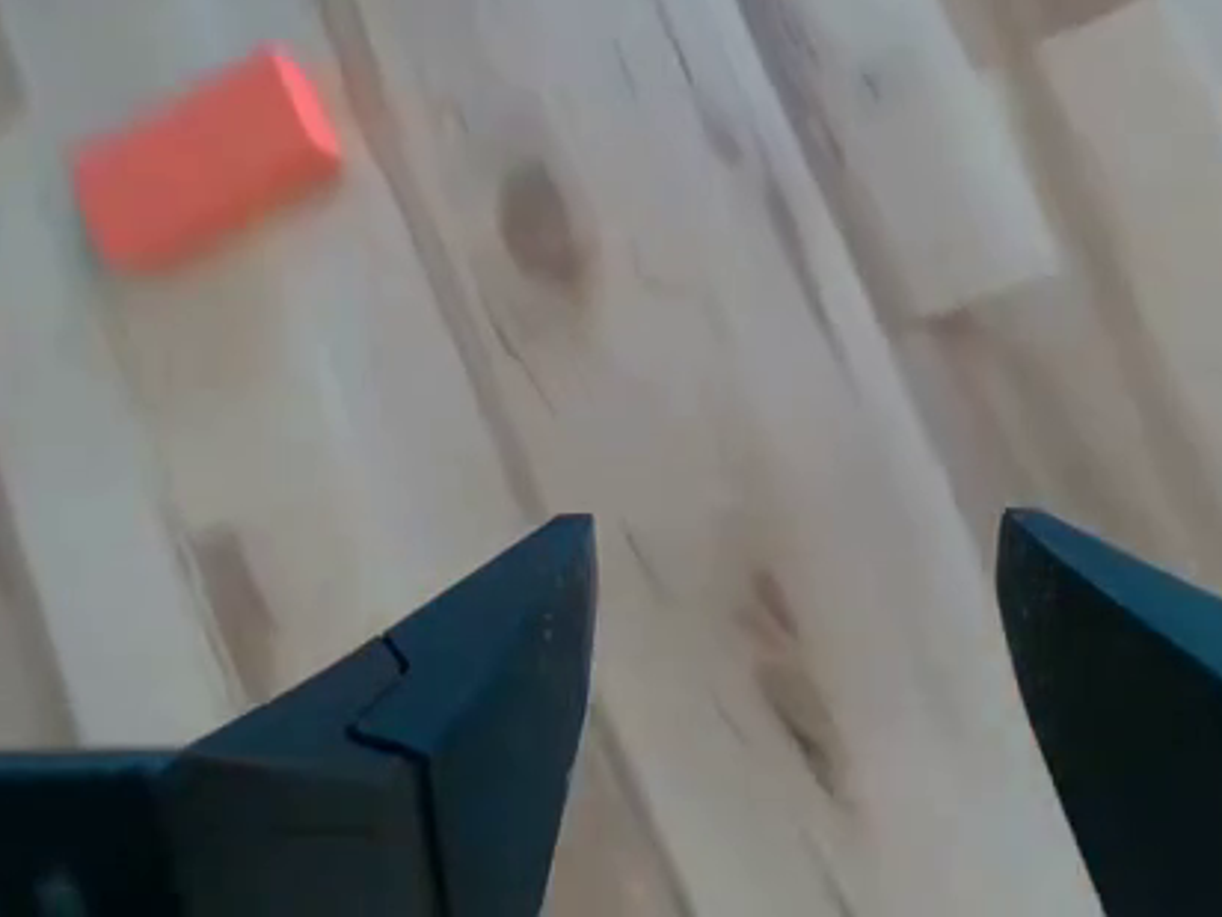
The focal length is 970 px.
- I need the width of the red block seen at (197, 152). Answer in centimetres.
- 3.5 centimetres
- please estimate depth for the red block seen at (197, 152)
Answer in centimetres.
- 23.1 centimetres
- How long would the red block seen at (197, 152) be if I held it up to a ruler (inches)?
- 2.6 inches
